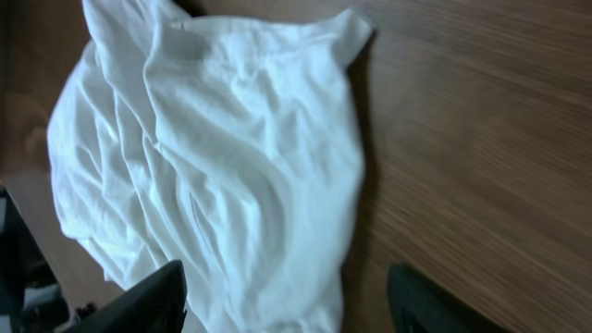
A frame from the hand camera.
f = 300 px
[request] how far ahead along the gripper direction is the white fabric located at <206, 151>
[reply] Around 12.0 cm.
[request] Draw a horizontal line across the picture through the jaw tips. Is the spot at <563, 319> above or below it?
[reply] Below.
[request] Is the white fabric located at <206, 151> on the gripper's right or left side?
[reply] Left.
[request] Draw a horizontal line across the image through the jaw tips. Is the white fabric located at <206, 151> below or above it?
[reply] Above.
